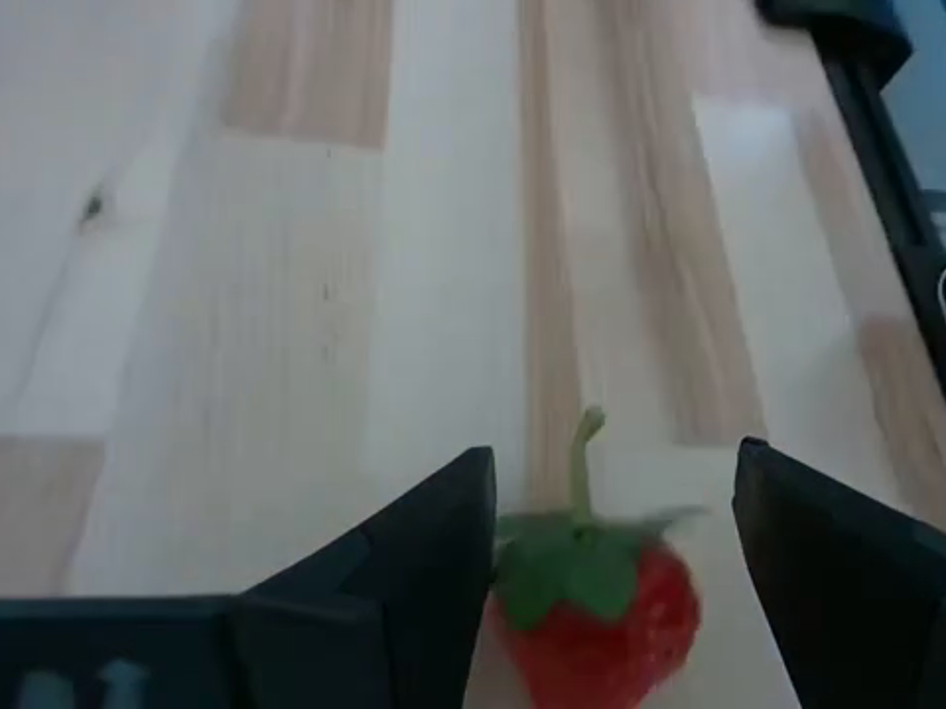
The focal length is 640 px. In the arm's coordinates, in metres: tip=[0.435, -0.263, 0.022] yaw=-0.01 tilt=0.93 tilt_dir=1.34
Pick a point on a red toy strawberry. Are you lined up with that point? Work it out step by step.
Red toy strawberry: pixel (596, 601)
Spot straight below the gripper: (578, 506)
Gap right in the picture ~ -0.003 m
Gap up in the picture ~ -0.021 m
Picture right, in the arm's axes = (cos(yaw), sin(yaw)) = (cos(-0.01), sin(-0.01)) = (1.000, -0.010)
Picture up, in the arm's axes = (-sin(yaw), cos(yaw)) = (0.010, 1.000)
Move = gap right * picture right + gap up * picture up = -0.003 * (1.000, -0.010) + (-0.021) * (0.010, 1.000) = (-0.003, -0.021) m
Goal = tip + move = (0.435, -0.263) + (-0.003, -0.021) = (0.432, -0.284) m
Distance to move = sqrt((-0.003)**2 + (-0.021)**2) = 0.021 m
Lined up (within 0.02 m)? 0.021 >= 0.02, so no
